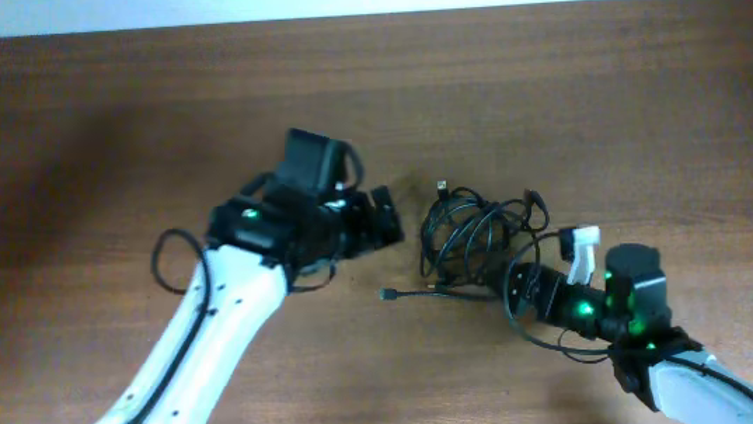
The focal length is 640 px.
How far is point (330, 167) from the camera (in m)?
0.60
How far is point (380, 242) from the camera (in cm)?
69.0
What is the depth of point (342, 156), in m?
0.61
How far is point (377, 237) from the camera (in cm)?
68.5
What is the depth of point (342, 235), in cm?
66.5
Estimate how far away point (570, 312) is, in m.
0.77
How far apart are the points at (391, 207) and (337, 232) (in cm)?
7.9
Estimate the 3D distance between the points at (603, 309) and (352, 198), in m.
0.32
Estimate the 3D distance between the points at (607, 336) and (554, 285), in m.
0.08
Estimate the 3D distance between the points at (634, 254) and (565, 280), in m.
0.10
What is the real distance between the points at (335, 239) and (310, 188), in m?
0.09
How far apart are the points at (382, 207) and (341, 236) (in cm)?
6.7
